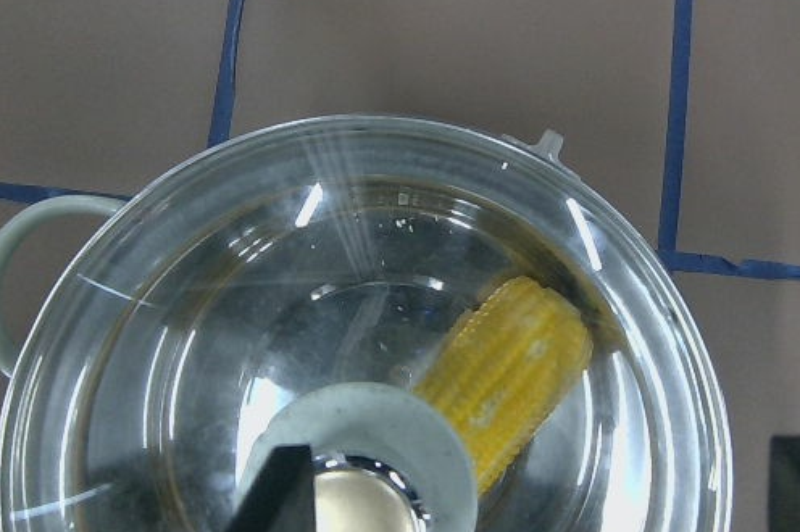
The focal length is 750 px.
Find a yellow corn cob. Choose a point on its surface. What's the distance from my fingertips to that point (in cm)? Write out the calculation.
Where the fingertips would meet: at (535, 455), depth ≈ 16.0 cm
Yellow corn cob: at (507, 363), depth ≈ 29.8 cm
Ahead = object depth - fingertip depth = 29.8 - 16.0 = 13.8 cm
Right of the fingertips ≈ -0.1 cm
Down from the fingertips ≈ 1.3 cm
Total distance = √(ahead² + right² + down²) = √(13.8² + (-0.1)² + 1.3²) = 13.9 cm
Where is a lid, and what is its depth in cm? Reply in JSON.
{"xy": [313, 253], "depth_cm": 34.5}
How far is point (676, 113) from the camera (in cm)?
40.6
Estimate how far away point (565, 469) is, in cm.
34.5
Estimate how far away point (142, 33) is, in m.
0.394
